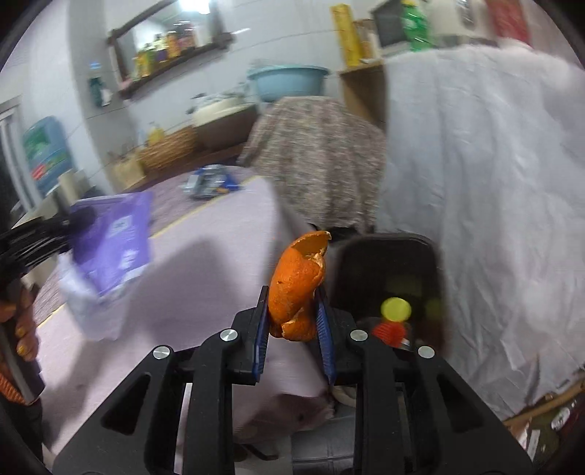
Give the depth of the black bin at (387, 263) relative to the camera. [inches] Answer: Around 18.7 in.
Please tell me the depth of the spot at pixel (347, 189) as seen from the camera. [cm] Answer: Around 88.2 cm.
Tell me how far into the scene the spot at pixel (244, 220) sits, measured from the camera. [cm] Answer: Around 30.1 cm.
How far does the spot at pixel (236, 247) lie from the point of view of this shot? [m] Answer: Around 0.257 m.
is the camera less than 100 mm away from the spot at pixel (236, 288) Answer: No.
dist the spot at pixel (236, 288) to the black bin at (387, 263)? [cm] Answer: Around 37.9 cm.
